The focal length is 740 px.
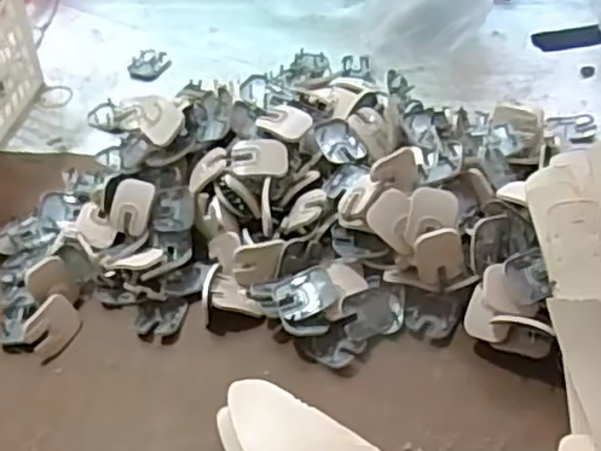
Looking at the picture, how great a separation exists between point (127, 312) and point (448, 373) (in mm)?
223

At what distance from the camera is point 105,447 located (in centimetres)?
44.3

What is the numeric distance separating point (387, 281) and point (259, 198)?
0.349 feet

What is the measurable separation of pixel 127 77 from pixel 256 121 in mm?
222

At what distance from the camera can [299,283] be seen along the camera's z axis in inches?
19.08

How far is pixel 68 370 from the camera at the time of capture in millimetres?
479

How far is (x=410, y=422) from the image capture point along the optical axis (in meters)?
0.439

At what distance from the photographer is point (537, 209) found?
0.460m

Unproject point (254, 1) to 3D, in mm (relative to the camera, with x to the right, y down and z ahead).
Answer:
(-46, -225, 788)

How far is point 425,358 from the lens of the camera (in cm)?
47.4

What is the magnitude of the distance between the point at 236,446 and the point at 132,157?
0.243m

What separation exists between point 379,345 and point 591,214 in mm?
156

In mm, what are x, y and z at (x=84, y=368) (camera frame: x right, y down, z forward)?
(-142, 95, 481)

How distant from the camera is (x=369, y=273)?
506 mm

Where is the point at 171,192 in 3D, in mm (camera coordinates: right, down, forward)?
(-93, -22, 540)

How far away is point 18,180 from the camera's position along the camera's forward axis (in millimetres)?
620

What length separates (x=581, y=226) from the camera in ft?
1.468
